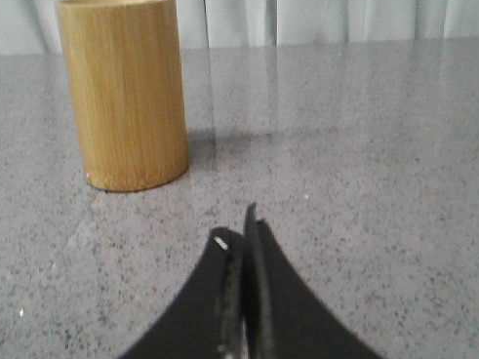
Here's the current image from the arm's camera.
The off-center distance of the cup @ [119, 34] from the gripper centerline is 3.0 in left.
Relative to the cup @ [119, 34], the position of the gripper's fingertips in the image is lower.
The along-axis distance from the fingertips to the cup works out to 8.2 in.
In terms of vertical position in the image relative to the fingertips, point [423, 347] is further down.
